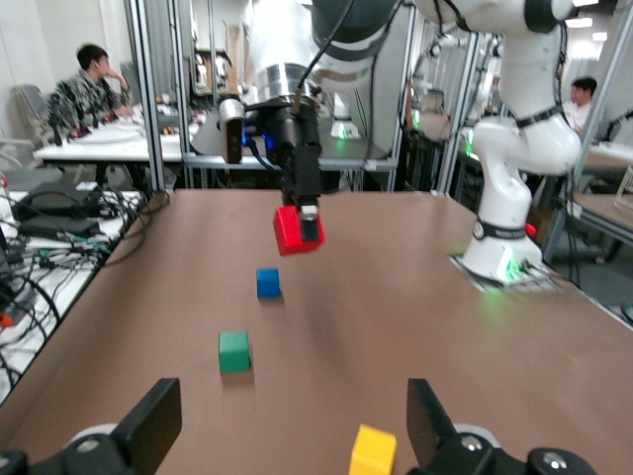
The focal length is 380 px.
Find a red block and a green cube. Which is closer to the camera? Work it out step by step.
Red block: at (287, 222), depth ≈ 55.4 cm
Green cube: at (233, 341), depth ≈ 66.5 cm
Compare the depths: 55.4 < 66.5
Closer: red block
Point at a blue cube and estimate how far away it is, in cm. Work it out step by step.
Location: (269, 289)
Edges: (269, 268), (269, 297)
Span in pixels = 297 - 268 = 29 px
True span ≈ 6.6 cm
Depth = focal length × true span / span in pixels = 380 × 6.6 / 29 = 86.5 cm
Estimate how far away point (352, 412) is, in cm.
60.5
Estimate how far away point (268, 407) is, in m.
0.602
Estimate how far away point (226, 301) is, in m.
0.860
